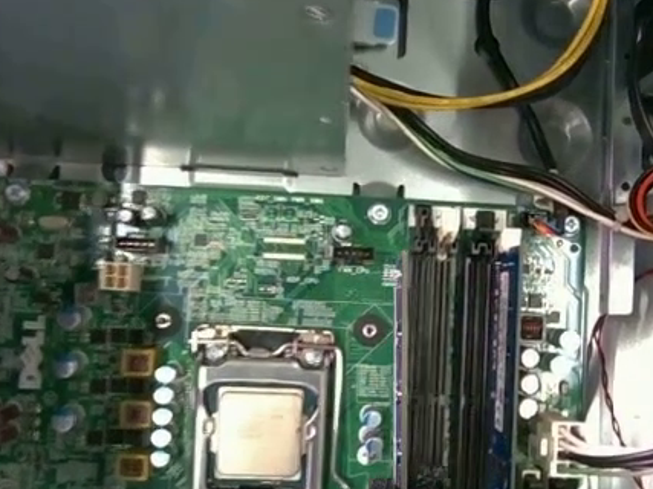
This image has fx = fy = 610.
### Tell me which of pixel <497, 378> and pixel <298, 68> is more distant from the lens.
Pixel <497, 378>.

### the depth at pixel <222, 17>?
10.4 cm.

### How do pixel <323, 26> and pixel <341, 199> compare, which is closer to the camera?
Pixel <323, 26>.

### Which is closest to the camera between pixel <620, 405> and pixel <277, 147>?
Pixel <277, 147>.

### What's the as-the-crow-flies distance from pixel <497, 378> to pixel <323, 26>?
14.4 cm.

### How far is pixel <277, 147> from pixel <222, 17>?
9.3 cm.

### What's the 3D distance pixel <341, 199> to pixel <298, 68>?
10.5 cm.

